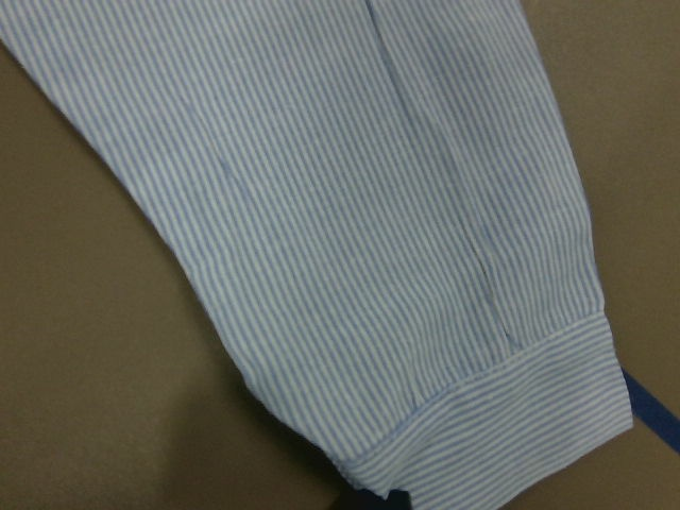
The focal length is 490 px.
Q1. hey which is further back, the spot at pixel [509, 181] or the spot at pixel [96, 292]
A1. spot at pixel [509, 181]

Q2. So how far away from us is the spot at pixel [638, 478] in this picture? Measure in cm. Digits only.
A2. 17.2

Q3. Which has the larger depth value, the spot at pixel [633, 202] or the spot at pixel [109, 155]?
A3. spot at pixel [633, 202]

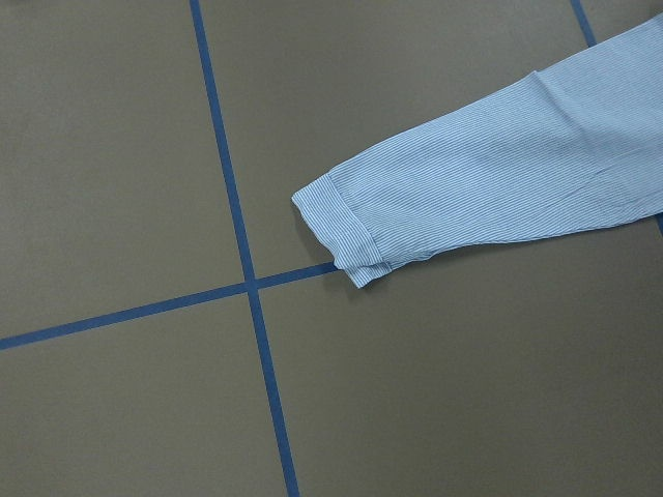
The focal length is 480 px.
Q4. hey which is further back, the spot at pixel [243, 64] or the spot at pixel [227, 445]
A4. spot at pixel [243, 64]

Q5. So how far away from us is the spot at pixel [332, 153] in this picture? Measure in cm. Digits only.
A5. 48.5

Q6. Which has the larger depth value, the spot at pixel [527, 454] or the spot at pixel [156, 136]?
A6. spot at pixel [156, 136]

